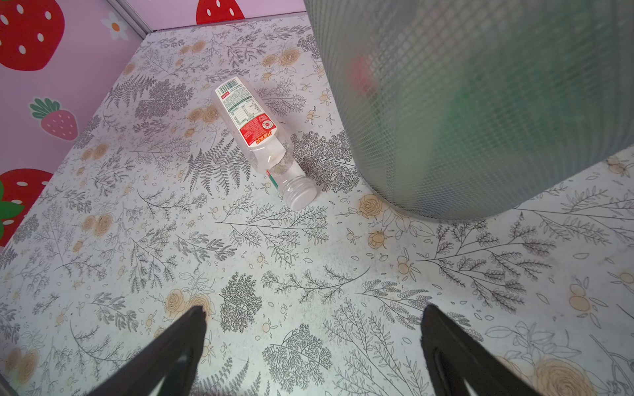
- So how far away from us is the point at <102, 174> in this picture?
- Around 444 mm
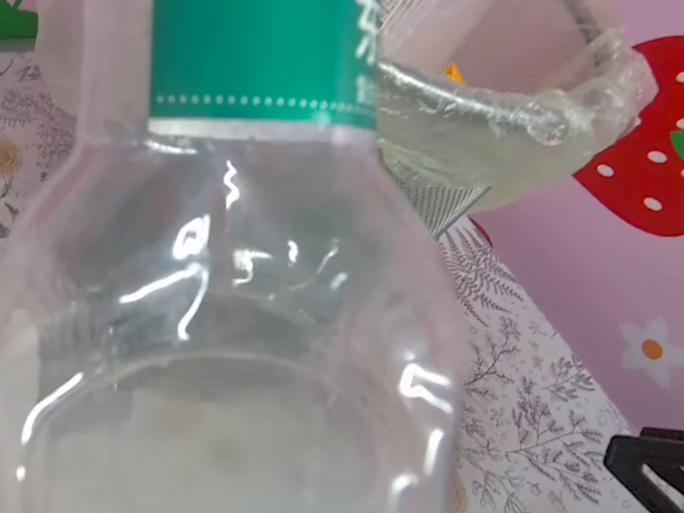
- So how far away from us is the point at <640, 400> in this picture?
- Around 749 mm
